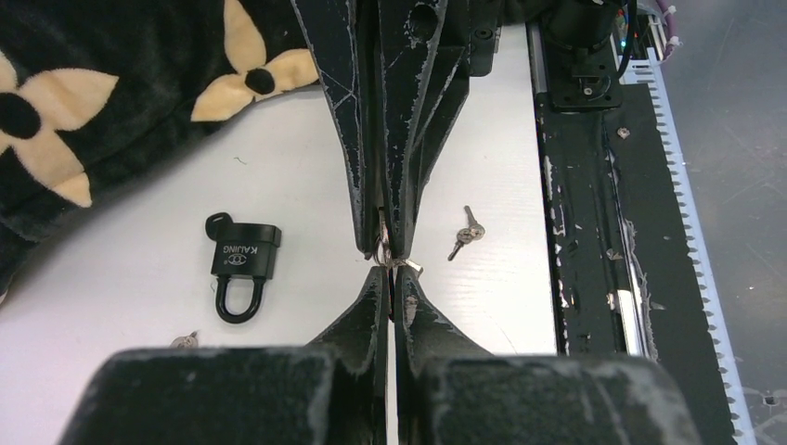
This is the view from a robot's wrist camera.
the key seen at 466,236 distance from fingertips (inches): 9.1
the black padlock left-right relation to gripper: left
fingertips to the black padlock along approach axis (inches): 5.3
